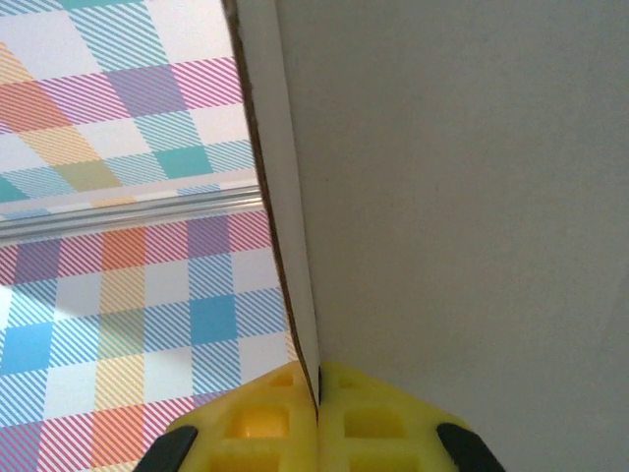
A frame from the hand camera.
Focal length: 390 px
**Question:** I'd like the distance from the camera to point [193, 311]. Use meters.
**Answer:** 0.742 m

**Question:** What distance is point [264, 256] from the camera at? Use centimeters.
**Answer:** 78.7 cm

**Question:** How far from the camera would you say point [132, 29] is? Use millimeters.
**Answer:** 461 mm

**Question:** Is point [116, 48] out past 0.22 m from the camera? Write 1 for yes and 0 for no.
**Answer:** 1

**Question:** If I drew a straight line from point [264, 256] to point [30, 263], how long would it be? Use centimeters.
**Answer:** 48.0 cm

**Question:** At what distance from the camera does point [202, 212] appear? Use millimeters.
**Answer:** 821 mm

